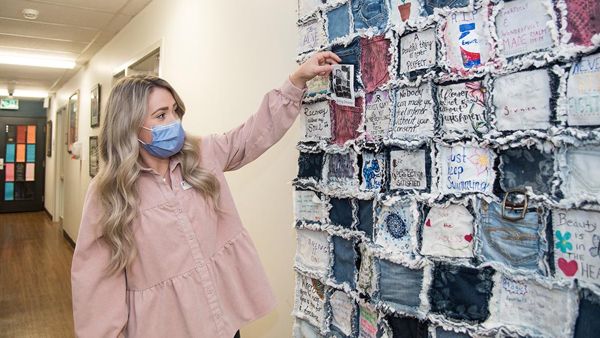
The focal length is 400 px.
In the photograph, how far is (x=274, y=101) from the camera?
1.27m

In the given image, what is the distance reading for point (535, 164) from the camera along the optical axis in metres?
0.76

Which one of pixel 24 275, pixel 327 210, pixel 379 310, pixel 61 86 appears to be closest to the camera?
pixel 379 310

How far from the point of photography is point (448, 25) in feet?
2.88

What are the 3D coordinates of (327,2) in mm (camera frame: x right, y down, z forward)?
(80, -494, 1190)

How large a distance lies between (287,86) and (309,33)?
19cm

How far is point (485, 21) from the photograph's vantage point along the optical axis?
82 cm

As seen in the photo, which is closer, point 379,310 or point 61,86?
point 379,310

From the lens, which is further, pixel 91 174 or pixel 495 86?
pixel 91 174

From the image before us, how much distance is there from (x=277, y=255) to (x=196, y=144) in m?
0.65

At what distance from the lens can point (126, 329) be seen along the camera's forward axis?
1.21 m

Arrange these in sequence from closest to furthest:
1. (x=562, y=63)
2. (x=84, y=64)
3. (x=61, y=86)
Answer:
1. (x=562, y=63)
2. (x=84, y=64)
3. (x=61, y=86)

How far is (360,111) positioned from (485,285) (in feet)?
1.74

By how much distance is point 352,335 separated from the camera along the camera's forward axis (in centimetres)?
112

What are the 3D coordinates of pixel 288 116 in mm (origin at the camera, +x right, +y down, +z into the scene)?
(-37, -164, 1272)

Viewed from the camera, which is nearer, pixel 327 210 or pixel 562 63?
pixel 562 63

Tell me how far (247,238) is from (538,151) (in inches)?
35.7

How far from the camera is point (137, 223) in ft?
3.86

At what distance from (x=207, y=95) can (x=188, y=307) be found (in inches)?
54.4

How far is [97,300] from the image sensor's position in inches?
44.9

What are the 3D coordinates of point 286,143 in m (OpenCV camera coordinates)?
(-0.06, -0.10, 1.64)

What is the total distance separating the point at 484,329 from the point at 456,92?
49cm

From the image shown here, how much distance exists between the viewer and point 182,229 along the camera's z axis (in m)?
1.22
